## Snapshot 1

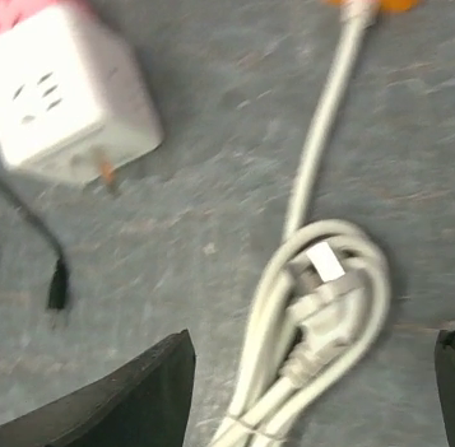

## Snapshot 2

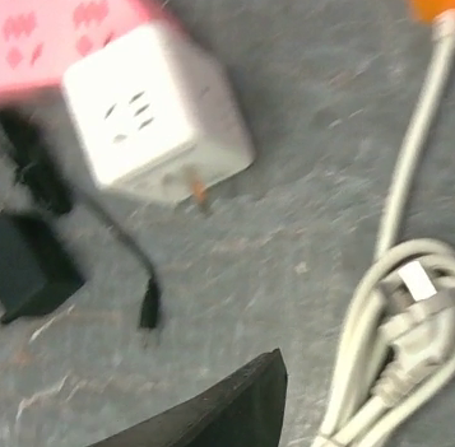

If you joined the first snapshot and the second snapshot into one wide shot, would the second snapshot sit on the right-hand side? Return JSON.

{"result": "no"}

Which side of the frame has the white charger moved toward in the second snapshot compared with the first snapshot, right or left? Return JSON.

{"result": "right"}

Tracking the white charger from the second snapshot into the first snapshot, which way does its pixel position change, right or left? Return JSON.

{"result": "left"}

